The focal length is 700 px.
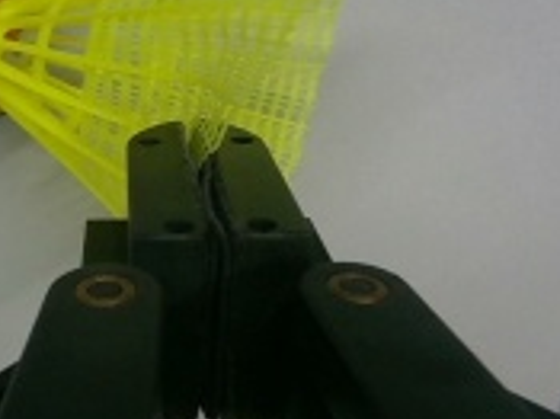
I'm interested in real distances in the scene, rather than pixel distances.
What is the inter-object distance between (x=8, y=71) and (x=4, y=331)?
5.5 centimetres

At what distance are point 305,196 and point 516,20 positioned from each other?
0.070 metres

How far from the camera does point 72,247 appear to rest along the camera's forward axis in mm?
140

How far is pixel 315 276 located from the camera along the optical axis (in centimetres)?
8.5

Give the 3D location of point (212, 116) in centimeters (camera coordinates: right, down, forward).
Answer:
(-1.3, -1.7, 12.6)

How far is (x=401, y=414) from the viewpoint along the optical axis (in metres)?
0.064

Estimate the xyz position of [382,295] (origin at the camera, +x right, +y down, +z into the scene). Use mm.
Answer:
(11, 10, 83)

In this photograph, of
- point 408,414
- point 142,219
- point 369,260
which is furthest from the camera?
point 369,260

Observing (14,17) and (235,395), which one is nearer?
(235,395)

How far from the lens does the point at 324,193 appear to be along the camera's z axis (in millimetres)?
159

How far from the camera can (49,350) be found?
6.6 centimetres

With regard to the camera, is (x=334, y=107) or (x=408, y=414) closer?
(x=408, y=414)

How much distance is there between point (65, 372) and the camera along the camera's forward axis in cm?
6.4

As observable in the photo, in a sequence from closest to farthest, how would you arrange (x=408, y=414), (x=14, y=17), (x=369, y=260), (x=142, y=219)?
(x=408, y=414), (x=142, y=219), (x=14, y=17), (x=369, y=260)

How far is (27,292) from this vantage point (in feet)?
0.446

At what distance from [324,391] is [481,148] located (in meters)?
0.111

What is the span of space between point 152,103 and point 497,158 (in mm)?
89

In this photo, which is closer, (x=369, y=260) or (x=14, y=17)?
(x=14, y=17)

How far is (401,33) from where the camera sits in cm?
17.0

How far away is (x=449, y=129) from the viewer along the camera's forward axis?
0.562ft

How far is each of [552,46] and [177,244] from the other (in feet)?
0.431

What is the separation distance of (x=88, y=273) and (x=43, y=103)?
0.046 metres

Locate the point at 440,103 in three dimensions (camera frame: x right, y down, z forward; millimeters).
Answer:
(36, -25, 171)
